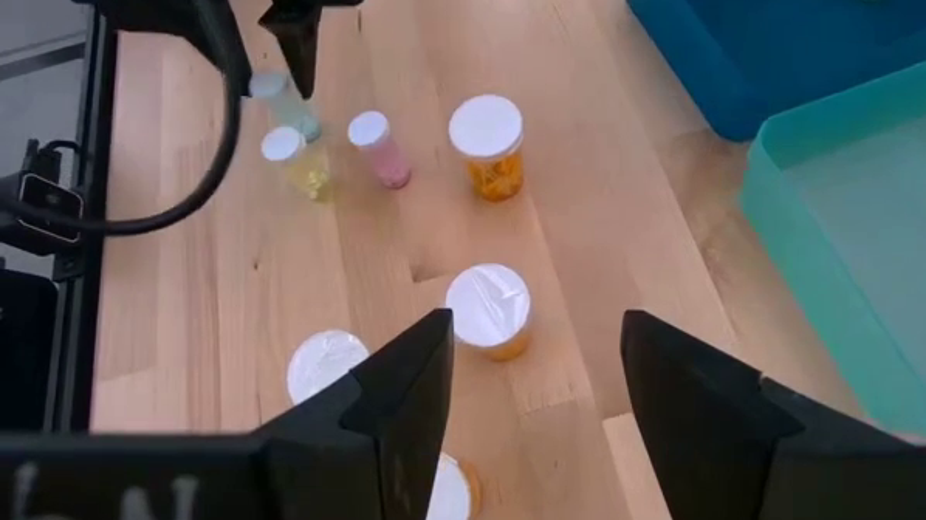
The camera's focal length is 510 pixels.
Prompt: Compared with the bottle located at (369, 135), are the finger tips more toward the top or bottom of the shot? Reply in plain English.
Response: The finger tips are nearer the bottom of the shot than the bottle located at (369, 135).

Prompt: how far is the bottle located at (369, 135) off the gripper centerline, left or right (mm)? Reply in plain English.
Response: It's 91mm to the left.

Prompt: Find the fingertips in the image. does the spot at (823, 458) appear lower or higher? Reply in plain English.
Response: The spot at (823, 458) is lower in the image.

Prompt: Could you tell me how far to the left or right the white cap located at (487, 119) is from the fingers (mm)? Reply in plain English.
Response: Something like 16mm to the left.

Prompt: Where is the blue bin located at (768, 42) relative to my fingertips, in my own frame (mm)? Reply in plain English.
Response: Roughly 198mm to the right, 71mm up and 320mm forward.

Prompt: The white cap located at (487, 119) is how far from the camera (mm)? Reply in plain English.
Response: 309mm.

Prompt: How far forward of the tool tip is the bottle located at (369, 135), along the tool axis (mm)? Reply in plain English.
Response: Looks like 228mm.

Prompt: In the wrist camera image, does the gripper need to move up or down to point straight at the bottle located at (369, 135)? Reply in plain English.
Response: In the picture, up.

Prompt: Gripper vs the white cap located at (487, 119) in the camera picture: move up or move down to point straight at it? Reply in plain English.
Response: In the picture, up.

